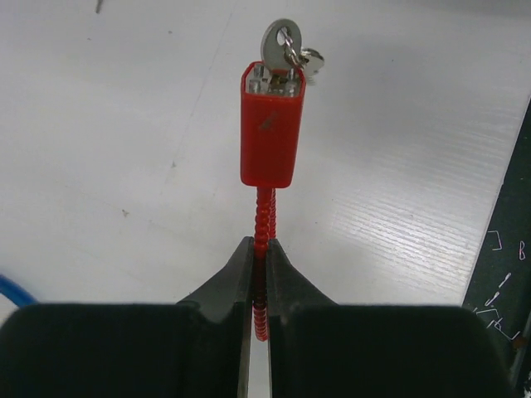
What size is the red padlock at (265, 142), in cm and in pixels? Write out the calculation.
Physical size ≈ 3.5 cm
Endpoints: (259, 187), (275, 71)
Size in the image = √((275 − 259)² + (187 − 71)²) = 117 px
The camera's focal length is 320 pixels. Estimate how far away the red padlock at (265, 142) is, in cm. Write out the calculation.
Depth = focal length × physical size / size in the image = 320 × 3.5 / 117 = 9.6 cm
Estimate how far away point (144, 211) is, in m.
0.278
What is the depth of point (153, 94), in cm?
29.3
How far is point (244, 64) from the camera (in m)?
0.272
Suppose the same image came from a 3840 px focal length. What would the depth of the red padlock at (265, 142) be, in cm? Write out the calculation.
Depth = focal length × physical size / size in the image = 3840 × 3.5 / 117 = 114.9 cm
